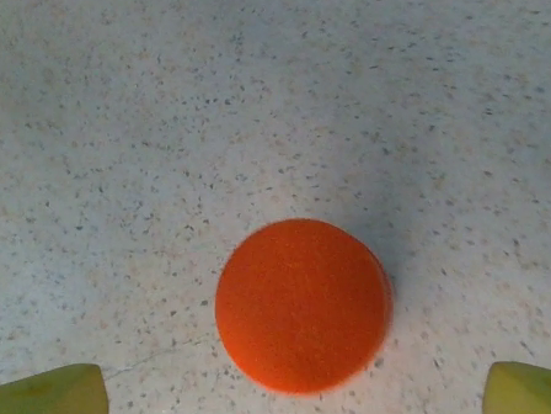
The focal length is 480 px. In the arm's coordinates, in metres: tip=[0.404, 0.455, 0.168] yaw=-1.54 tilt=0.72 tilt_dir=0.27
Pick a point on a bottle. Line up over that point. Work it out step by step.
Bottle: at (305, 304)
Spot straight below the gripper: (325, 367)
Offset right in the picture: about -0.005 m
Offset up in the picture: about 0.017 m
Picture right, in the arm's axes = (cos(yaw), sin(yaw)) = (cos(-1.54), sin(-1.54)) = (0.031, -1.000)
Picture up, in the arm's axes = (-sin(yaw), cos(yaw)) = (1.000, 0.031)
Move = offset right * picture right + offset up * picture up = -0.005 * (0.031, -1.000) + 0.017 * (1.000, 0.031) = (0.017, 0.006) m
Target = tip + move = (0.404, 0.455) + (0.017, 0.006) = (0.421, 0.461) m
Distance to move = sqrt(0.017^2 + 0.006^2) = 0.018 m
Already lined up (within 0.02 m)? 0.018 < 0.02, so yes
